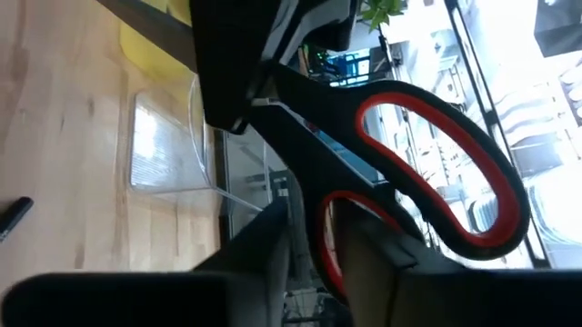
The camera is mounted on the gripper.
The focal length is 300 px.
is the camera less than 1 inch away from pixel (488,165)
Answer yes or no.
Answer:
No
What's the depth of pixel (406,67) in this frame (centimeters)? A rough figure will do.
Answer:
~436 centimeters
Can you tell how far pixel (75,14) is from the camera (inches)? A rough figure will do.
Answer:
~12 inches
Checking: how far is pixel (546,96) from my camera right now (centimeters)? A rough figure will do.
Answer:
~250 centimeters
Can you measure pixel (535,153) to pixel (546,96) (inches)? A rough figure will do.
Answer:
~19 inches
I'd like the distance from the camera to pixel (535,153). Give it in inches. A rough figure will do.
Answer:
~102 inches
